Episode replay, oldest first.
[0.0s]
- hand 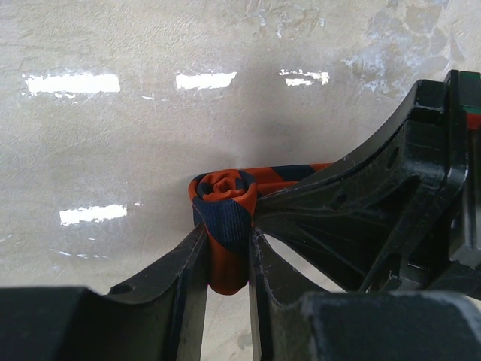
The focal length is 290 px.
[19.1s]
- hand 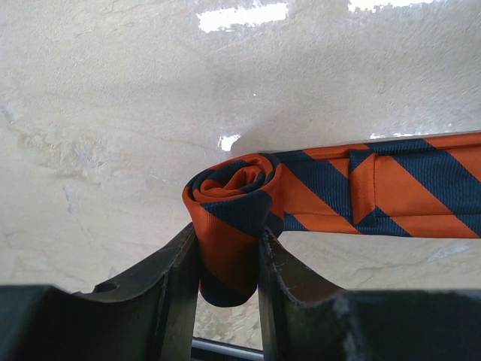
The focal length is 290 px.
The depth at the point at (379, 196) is fifteen centimetres.
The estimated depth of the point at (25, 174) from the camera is twenty-five centimetres.
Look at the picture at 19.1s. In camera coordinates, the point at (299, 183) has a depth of seventeen centimetres.
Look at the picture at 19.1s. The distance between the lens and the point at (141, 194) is twenty-two centimetres.
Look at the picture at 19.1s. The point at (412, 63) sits fourteen centimetres from the camera.
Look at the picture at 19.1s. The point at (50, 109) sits twenty-one centimetres from the camera.
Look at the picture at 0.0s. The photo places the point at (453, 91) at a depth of ten centimetres.
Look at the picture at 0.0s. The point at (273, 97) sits nineteen centimetres from the camera.
